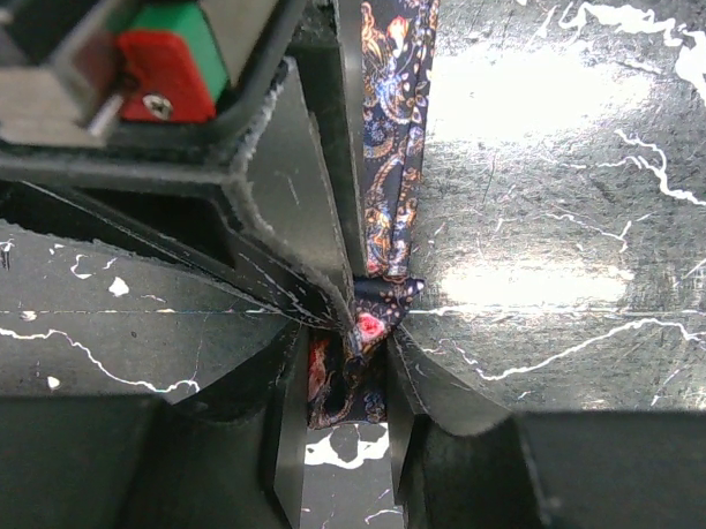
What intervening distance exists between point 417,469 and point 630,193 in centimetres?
10.9

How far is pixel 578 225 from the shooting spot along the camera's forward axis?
140 millimetres

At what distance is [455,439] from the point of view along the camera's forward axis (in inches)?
2.12

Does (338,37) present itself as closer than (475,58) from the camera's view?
Yes

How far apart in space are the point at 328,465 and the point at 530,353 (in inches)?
3.37

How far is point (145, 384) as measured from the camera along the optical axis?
16.3cm

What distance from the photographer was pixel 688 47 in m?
0.12

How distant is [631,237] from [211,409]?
134 mm

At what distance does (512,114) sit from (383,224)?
1.95 inches

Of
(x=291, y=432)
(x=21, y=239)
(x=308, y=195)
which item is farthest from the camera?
(x=21, y=239)

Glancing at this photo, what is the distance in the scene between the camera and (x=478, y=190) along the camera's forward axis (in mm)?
138

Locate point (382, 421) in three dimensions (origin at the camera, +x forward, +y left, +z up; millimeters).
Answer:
(150, -10, -53)

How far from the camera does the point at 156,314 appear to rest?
0.15m

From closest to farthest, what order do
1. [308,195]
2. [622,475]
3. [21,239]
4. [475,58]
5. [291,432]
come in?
[622,475], [308,195], [291,432], [475,58], [21,239]

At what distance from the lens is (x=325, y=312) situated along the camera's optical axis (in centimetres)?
10.3

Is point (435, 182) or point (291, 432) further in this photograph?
point (435, 182)

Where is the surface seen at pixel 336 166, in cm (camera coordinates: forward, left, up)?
(9.2, 0.3, 2.0)

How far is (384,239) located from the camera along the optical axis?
138mm

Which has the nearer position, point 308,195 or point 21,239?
point 308,195

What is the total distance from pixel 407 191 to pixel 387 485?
0.11 meters

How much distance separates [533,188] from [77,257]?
15.0cm

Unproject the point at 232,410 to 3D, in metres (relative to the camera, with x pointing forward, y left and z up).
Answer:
(0.071, 0.019, -0.023)

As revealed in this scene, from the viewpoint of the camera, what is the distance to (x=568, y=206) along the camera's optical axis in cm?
13.8
